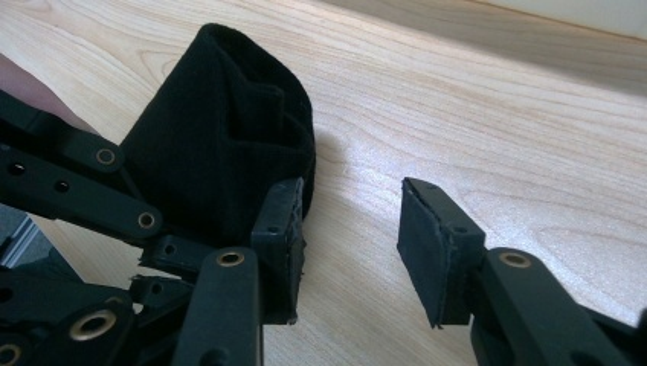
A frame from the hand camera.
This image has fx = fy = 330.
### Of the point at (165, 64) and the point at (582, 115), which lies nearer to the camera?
the point at (582, 115)

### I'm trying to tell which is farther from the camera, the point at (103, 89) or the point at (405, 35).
the point at (103, 89)

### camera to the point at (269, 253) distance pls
6.8cm

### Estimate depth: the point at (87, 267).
18.0cm

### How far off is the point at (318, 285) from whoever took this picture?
13.8cm

